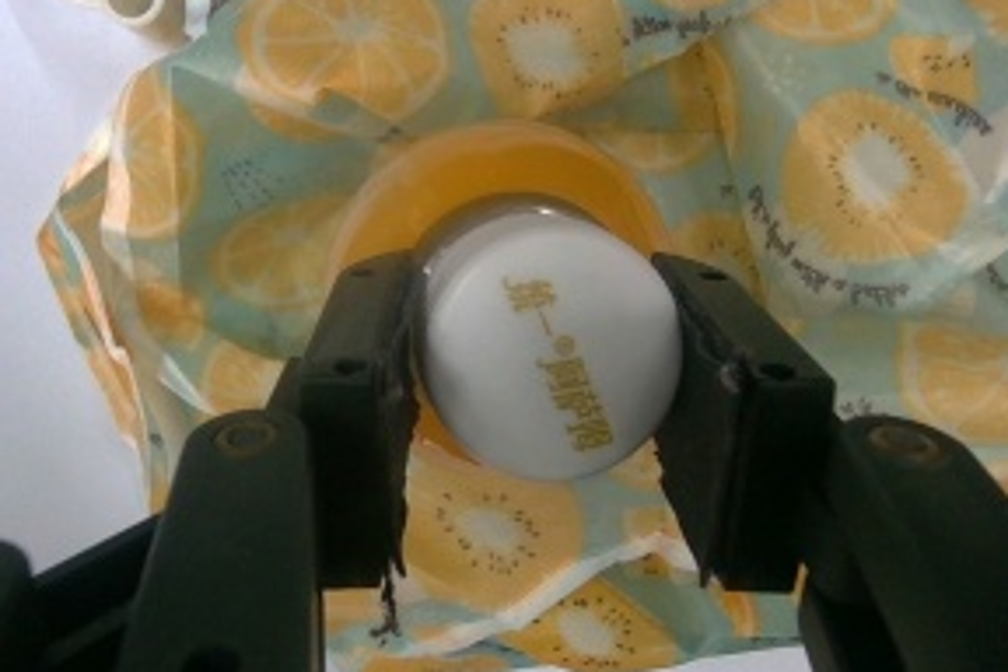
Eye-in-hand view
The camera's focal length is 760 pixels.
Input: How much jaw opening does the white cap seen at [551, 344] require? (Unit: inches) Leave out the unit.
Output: 1.2
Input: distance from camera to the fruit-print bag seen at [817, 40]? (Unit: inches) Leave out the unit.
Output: 8.2
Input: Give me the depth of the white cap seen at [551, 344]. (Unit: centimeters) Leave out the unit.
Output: 9.1
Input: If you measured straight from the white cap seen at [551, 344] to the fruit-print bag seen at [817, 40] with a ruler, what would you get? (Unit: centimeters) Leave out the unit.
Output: 16.4
